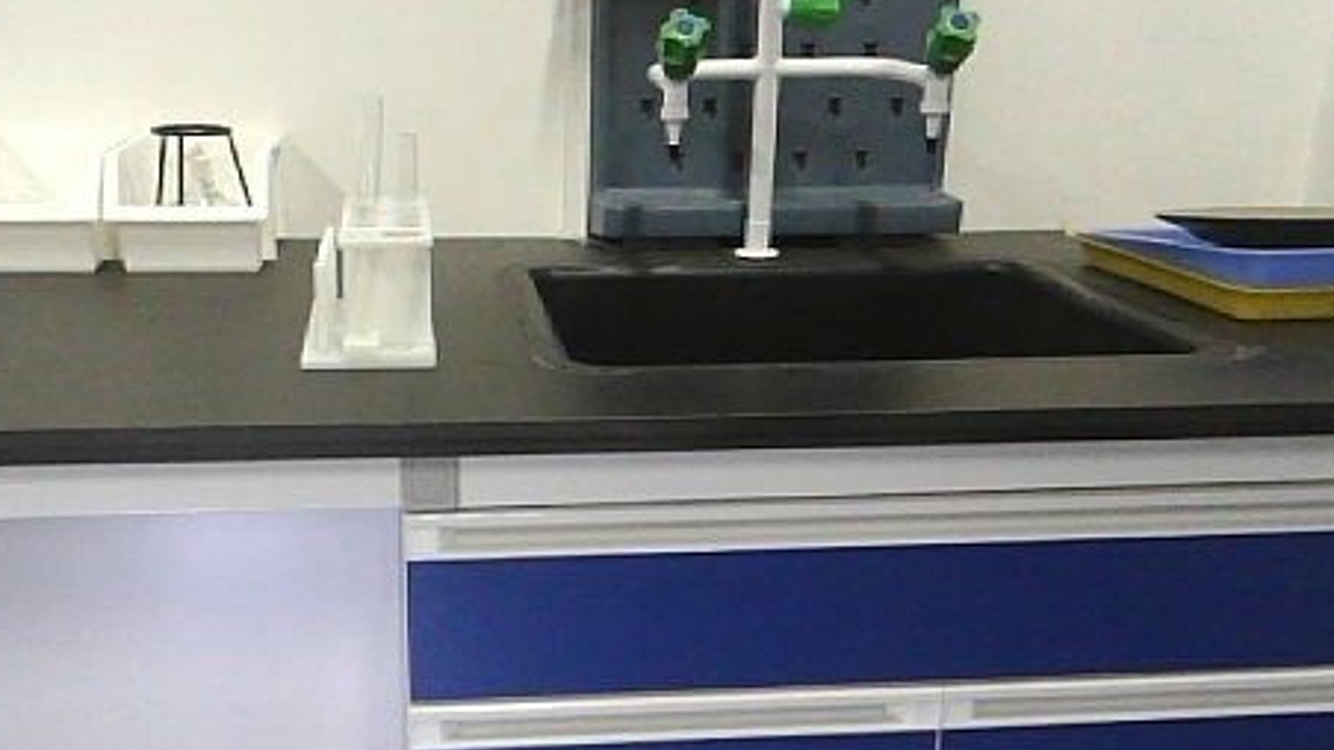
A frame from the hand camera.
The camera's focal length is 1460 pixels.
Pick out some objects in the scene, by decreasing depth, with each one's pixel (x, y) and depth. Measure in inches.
1. black sink: [942, 311]; 58.8 in
2. white plastic bin: [199, 217]; 55.0 in

